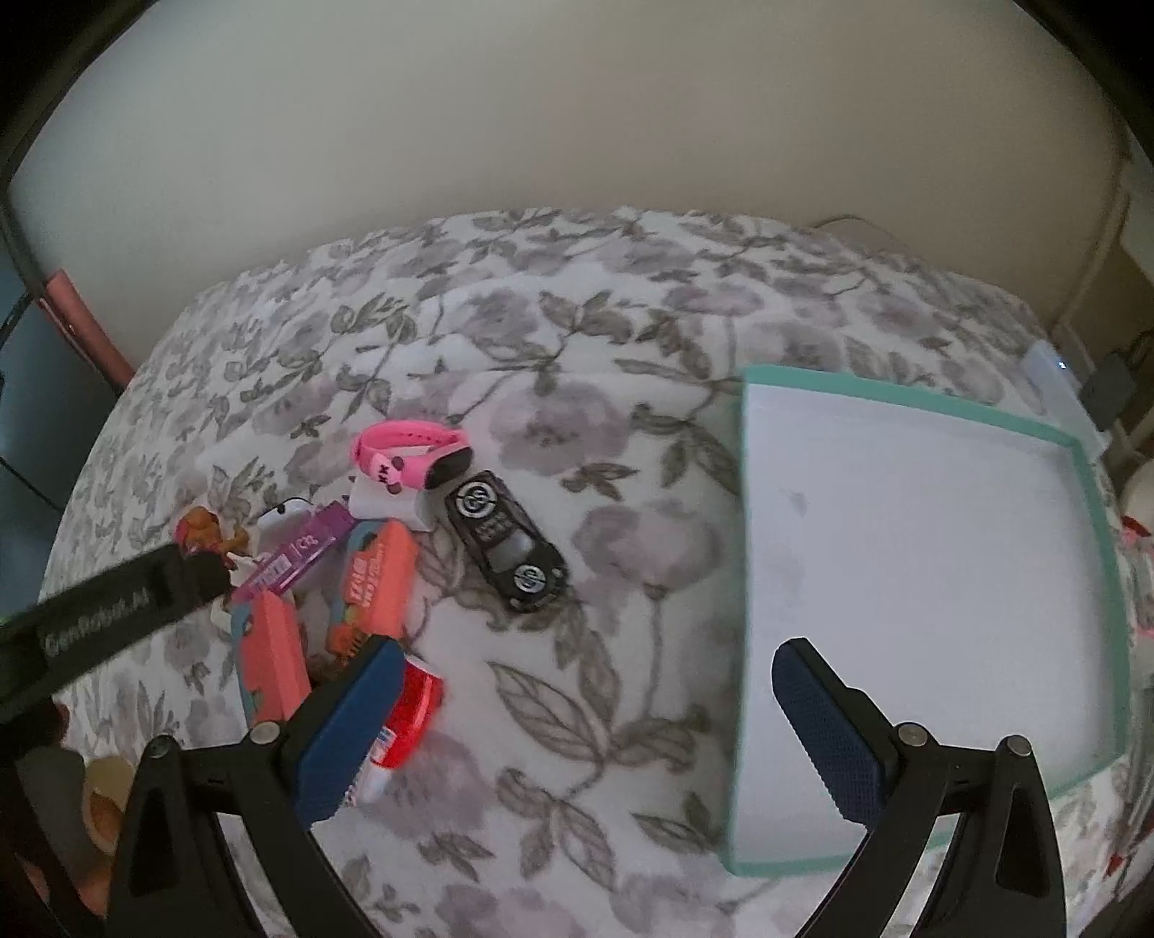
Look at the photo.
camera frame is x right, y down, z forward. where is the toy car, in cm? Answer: (-3.4, 1.8, 18.8)
